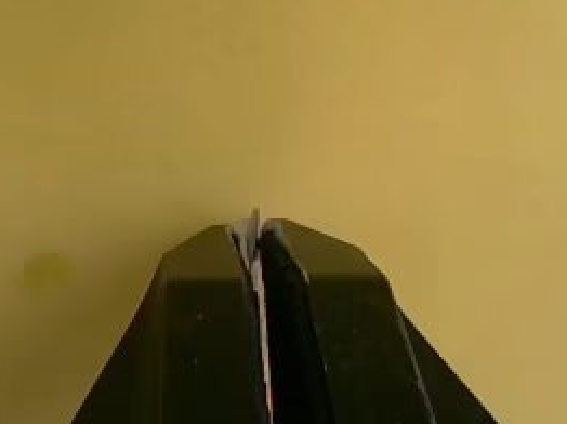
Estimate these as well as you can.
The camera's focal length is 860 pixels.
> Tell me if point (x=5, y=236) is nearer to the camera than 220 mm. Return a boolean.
True
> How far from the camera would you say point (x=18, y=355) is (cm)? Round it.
9
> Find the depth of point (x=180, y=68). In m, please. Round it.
0.09
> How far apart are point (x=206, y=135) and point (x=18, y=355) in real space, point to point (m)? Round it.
0.03
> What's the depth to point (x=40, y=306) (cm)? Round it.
9
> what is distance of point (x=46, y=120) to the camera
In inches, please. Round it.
3
